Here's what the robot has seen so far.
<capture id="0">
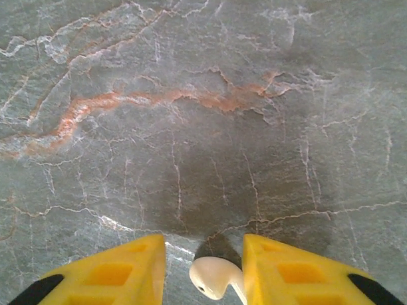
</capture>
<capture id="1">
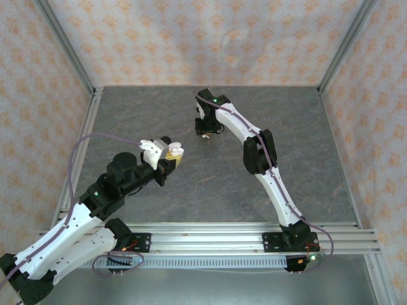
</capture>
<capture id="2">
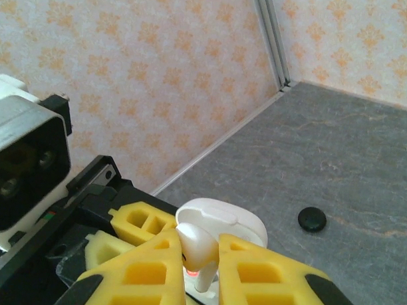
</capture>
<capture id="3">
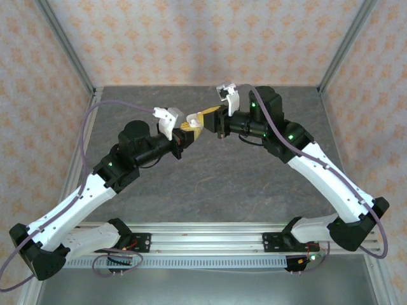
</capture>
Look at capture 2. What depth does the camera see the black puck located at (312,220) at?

around 18.8 in

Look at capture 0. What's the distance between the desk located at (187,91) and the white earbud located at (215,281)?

around 2.7 in

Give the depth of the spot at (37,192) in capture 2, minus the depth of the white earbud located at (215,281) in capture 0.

0.9 in

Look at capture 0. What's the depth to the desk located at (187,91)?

around 3.5 in

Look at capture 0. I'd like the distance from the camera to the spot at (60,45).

around 3.7 in

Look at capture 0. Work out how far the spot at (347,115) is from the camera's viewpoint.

around 3.2 in

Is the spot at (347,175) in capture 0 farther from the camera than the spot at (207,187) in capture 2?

no

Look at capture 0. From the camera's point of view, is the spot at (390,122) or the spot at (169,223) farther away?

the spot at (169,223)

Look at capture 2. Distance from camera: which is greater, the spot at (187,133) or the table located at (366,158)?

the spot at (187,133)

